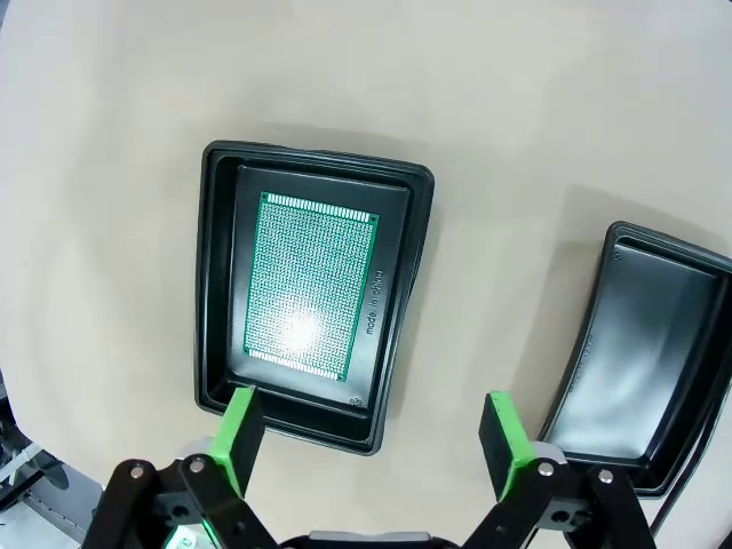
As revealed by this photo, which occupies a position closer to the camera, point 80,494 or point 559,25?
point 559,25

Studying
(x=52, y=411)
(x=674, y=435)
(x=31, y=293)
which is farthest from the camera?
(x=52, y=411)

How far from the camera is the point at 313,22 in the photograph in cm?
22.5

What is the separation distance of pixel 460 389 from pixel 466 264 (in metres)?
0.088

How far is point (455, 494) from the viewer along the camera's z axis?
297mm

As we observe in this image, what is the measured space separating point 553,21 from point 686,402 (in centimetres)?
28.8

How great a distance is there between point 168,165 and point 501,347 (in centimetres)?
26.8

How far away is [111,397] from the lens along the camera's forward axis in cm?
34.1

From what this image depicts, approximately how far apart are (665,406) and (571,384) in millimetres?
110

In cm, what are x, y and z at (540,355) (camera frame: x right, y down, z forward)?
(11.8, 4.7, 25.6)

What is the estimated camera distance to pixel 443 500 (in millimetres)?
300

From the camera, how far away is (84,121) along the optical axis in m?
0.271

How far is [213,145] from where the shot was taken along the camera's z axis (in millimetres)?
227

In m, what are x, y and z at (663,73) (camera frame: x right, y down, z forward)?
(0.197, -0.140, 0.191)

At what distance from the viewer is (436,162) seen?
237 mm

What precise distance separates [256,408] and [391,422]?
0.175m

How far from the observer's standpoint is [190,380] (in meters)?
0.313

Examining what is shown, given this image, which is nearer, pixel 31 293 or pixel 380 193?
pixel 380 193

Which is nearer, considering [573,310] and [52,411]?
[573,310]

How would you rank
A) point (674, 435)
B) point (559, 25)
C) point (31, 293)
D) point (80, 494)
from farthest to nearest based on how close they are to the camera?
point (80, 494) → point (31, 293) → point (674, 435) → point (559, 25)

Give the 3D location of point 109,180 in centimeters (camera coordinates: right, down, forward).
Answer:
(-20.8, -8.6, 28.0)

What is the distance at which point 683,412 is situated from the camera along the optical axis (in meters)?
0.236

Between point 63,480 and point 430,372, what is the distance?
2926 mm
